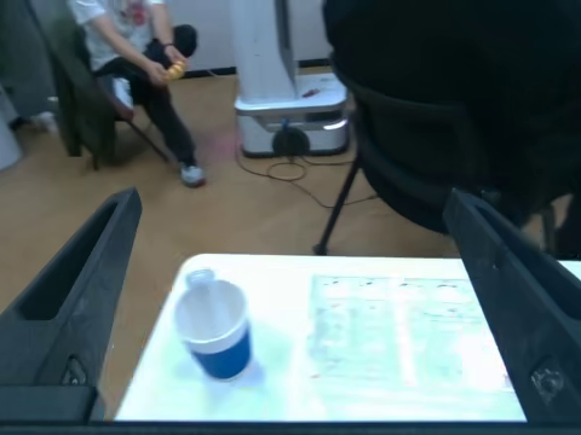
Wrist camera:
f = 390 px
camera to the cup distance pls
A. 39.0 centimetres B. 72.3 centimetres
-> A.
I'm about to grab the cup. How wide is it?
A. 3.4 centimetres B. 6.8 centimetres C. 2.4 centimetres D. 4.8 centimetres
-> B.
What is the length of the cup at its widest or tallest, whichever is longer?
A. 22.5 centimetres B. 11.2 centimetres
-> B.
